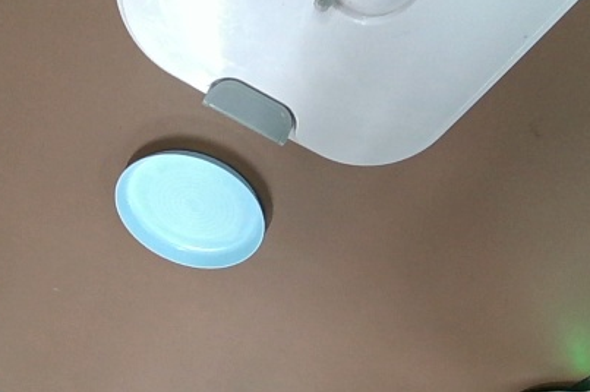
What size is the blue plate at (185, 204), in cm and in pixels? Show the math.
True size ≈ 18.5 cm
Edges: (121, 174), (259, 242)
Size in pixels = √((259 - 121)² + (242 - 174)²) = 154 px
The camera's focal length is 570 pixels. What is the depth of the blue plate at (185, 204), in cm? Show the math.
Depth = focal length · true size / size in pixels = 570 · 18.5 / 154 = 68.5 cm
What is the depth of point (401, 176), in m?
0.60
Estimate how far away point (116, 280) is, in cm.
84.5
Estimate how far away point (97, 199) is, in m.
0.73
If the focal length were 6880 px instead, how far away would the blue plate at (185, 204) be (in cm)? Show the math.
Depth = focal length · true size / size in pixels = 6880 · 18.5 / 154 = 826.5 cm
